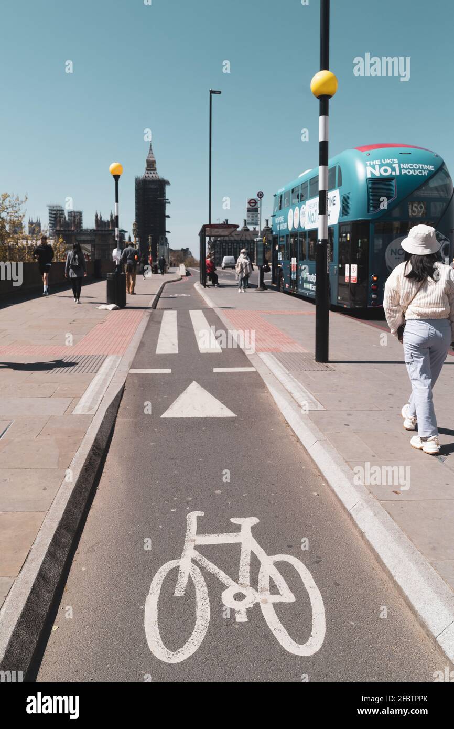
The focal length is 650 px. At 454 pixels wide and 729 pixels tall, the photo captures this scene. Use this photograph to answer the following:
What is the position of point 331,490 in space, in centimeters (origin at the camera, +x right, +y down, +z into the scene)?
(77, 93, 483)

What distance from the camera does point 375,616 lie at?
318cm

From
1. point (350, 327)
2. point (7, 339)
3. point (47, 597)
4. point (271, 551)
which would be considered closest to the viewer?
point (47, 597)

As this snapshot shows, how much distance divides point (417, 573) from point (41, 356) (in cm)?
778

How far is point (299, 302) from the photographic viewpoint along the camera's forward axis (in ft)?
71.2

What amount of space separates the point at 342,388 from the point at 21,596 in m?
5.32

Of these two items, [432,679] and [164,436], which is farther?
[164,436]

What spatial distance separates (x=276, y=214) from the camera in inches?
1040

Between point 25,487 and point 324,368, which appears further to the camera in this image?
point 324,368

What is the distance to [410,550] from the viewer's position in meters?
3.59

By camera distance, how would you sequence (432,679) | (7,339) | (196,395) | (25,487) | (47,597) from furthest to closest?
(7,339) > (196,395) > (25,487) > (47,597) > (432,679)

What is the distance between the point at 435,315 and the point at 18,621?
3.81m

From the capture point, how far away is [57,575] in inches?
138

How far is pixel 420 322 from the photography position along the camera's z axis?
5.30m

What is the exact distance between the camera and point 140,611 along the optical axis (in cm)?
321

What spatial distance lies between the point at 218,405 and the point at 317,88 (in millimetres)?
4495

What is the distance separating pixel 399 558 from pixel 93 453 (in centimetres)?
280

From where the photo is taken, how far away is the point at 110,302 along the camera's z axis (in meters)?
17.7

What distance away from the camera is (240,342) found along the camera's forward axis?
470 inches

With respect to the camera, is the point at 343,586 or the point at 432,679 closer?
the point at 432,679

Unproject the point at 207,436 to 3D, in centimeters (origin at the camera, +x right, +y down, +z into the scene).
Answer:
(-18, 69, 624)

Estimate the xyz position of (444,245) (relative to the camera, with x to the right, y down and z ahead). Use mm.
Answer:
(5013, -2739, 15102)

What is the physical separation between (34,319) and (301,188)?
10.5m
